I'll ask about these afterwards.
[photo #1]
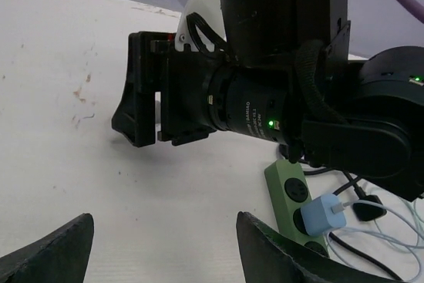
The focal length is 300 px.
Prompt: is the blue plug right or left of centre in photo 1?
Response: Right.

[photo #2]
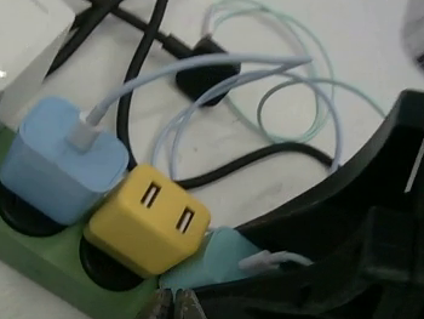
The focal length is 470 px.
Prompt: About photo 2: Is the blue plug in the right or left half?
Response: Left.

